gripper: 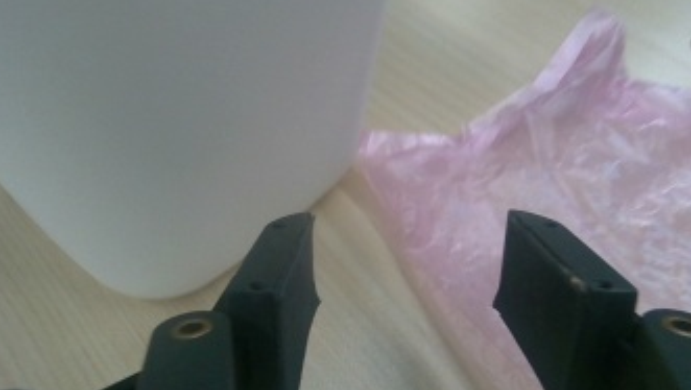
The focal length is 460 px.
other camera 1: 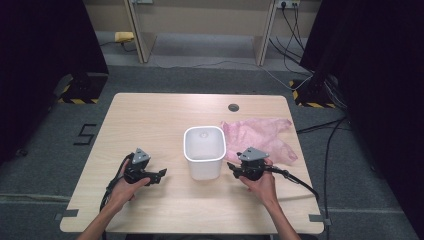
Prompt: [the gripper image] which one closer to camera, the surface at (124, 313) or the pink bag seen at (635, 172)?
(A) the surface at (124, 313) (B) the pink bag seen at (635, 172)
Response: A

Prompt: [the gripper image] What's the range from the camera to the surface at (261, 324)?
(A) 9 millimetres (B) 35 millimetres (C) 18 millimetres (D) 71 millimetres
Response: D

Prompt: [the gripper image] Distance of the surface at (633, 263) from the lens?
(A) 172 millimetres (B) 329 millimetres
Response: A

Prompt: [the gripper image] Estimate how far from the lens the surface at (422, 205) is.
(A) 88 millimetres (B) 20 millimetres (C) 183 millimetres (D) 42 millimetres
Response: C

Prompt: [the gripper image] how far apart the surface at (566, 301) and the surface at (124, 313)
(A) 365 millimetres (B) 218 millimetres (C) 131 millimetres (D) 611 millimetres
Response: C

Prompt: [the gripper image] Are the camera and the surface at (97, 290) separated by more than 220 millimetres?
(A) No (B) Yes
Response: A

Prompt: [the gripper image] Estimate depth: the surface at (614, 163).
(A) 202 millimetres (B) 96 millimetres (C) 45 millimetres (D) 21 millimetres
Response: A

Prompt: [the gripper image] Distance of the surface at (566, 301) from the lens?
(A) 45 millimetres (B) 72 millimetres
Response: B

